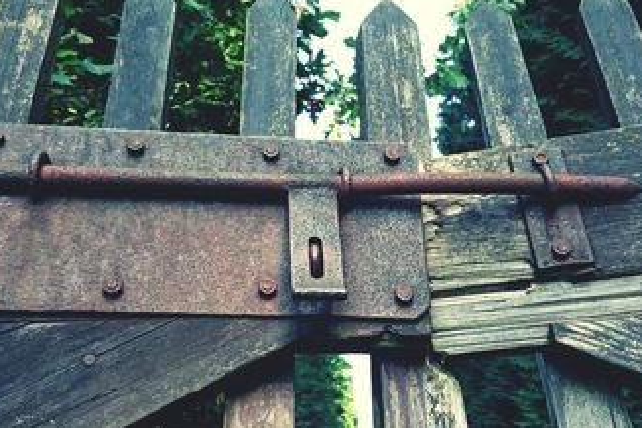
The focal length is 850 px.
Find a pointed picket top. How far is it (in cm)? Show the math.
Location: (392, 79)
Opposite edges: (383, 0), (420, 158)
Size in the image = √((420 - 383)² + (158 - 0)²) = 162 px
True size ≈ 11.2 cm
Distance from the camera = focal length · true size / size in the image = 850 · 11.2 / 162 = 58.8 cm
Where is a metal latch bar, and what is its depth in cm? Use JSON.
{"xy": [282, 182], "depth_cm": 49.9}
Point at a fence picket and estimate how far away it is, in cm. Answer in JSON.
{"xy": [18, 54], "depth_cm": 55.8}
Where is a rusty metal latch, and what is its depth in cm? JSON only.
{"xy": [184, 225], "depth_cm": 49.5}
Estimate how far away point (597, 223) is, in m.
0.53
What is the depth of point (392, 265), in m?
0.50
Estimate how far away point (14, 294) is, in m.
0.46
